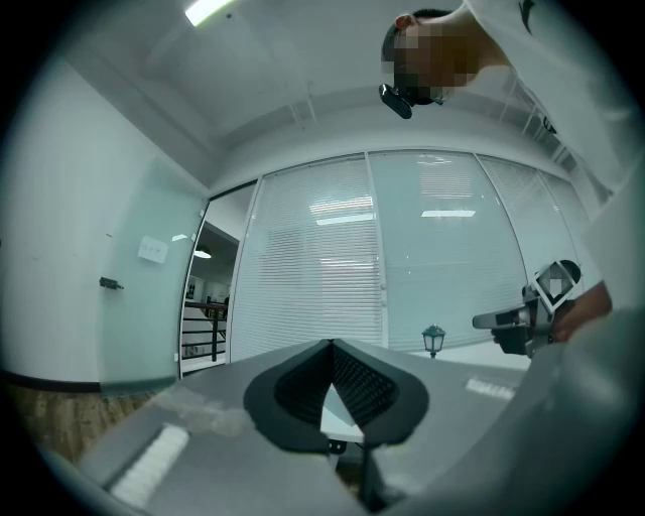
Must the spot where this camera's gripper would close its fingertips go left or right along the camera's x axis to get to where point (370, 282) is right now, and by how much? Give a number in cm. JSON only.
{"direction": "right", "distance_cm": 25.8}

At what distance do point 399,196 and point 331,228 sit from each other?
554 millimetres

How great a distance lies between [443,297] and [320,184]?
1.219 m

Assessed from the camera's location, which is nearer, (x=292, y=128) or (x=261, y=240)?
(x=261, y=240)

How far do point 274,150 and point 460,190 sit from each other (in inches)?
74.61

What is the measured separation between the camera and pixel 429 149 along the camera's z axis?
1.019 meters

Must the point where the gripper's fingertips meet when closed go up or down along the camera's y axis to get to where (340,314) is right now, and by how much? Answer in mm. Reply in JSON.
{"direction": "down", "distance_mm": 267}

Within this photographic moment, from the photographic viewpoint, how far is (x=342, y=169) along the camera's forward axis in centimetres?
121.2

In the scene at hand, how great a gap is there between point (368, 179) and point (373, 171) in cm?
9.8

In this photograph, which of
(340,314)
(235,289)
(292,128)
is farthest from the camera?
(292,128)

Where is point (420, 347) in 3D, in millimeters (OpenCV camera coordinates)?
(523, 477, 688)

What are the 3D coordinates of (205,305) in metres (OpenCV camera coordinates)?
(-1.615, 0.613, 1.691)

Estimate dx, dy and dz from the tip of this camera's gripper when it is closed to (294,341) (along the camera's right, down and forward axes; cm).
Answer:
(-19.7, 45.0, 76.2)

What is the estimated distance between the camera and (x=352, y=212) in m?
1.051

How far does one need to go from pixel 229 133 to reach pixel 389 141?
218.4 cm

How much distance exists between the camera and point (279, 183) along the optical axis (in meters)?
1.359

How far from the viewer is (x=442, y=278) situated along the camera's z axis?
76.0 centimetres

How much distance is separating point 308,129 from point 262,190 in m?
0.982

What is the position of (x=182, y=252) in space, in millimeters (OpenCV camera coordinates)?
(-1570, -88, 1318)

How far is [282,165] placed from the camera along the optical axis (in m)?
1.350

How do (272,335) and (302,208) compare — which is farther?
(302,208)

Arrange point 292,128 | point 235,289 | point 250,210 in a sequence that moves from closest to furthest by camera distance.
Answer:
1. point 235,289
2. point 250,210
3. point 292,128

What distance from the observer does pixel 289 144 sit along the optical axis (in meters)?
1.470

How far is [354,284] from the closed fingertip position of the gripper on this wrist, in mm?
806

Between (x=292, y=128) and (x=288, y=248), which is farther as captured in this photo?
(x=292, y=128)

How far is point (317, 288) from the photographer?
0.945m

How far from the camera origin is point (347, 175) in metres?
1.174
